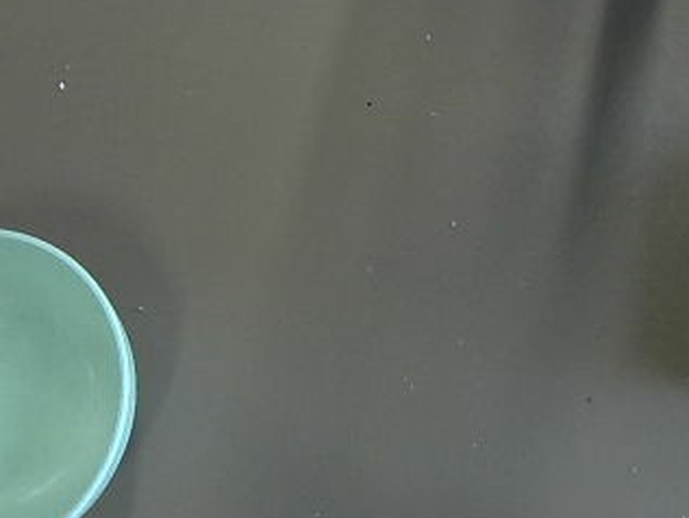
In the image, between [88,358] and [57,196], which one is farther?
[57,196]

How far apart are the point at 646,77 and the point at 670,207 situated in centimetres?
6.3

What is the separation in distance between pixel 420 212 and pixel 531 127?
2.53 inches

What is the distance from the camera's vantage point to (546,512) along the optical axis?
0.413 meters

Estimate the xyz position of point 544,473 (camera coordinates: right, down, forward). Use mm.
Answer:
(83, 89, 417)

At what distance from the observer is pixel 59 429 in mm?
453

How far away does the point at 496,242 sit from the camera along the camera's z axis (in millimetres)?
442

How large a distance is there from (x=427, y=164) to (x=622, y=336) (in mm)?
116

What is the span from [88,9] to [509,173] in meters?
0.222

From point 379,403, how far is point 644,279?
0.127 meters

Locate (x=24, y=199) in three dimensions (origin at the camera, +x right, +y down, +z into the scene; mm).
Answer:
(-148, -28, 484)

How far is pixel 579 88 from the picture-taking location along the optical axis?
1.488 ft

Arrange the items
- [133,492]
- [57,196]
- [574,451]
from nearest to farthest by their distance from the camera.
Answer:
[574,451]
[133,492]
[57,196]

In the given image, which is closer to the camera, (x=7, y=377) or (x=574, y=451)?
(x=574, y=451)

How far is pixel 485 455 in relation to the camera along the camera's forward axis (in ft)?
1.384

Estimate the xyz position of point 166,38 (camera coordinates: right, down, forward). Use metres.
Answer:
(-0.085, -0.107, 0.491)

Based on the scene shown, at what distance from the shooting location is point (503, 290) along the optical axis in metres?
0.437

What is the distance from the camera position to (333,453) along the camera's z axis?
1.419 feet

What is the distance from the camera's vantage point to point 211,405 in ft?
1.465

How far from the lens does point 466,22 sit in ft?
1.541

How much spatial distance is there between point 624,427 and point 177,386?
19.4 centimetres

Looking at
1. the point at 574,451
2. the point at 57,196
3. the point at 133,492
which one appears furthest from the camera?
the point at 57,196

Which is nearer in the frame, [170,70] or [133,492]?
[133,492]
